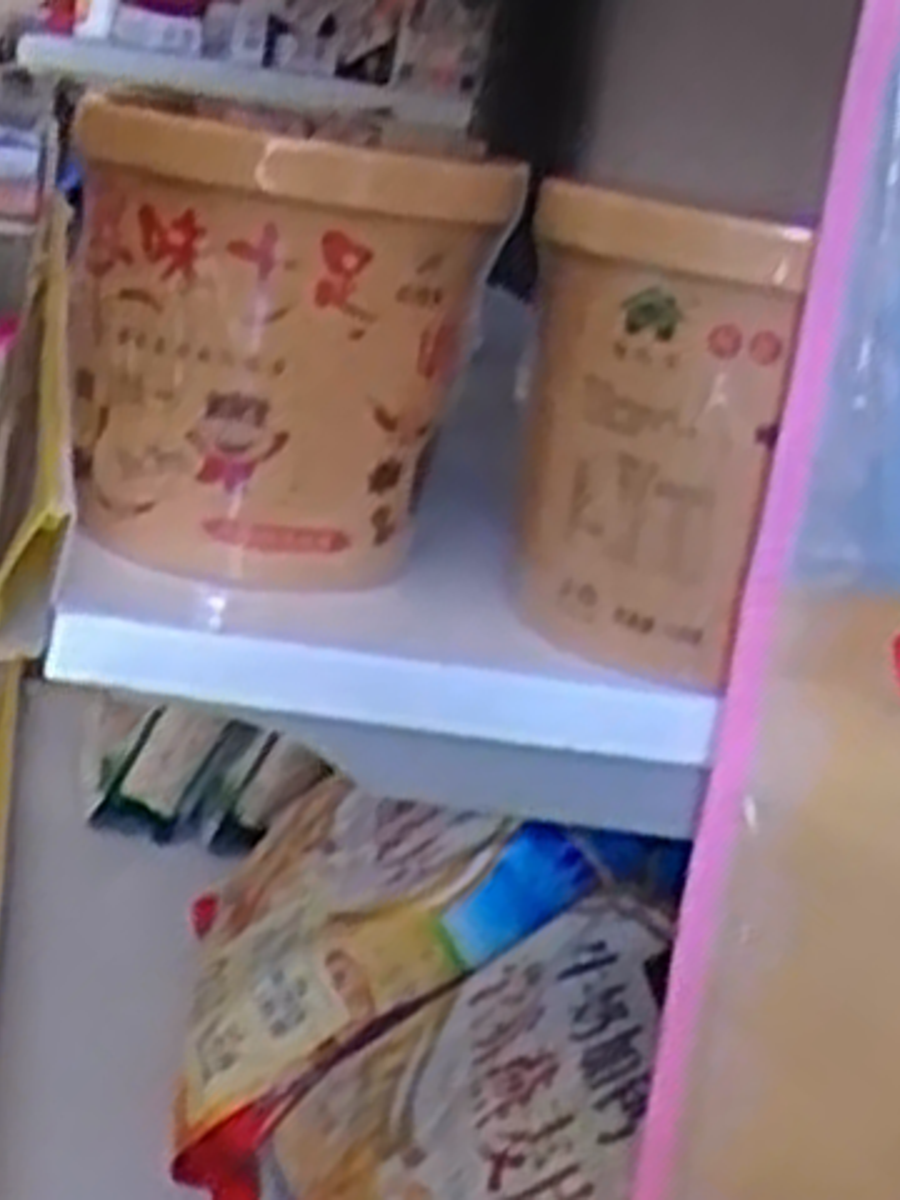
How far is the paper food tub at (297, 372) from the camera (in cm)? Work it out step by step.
Endpoints: (297, 134), (297, 588)
Physical size ≈ 12.2 cm
Size in the image = 588 - 134 = 454 px
Focal length ≈ 1930 px
Distance from the camera = focal length · physical size / size in the image = 1930 · 12.2 / 454 = 51.9 cm
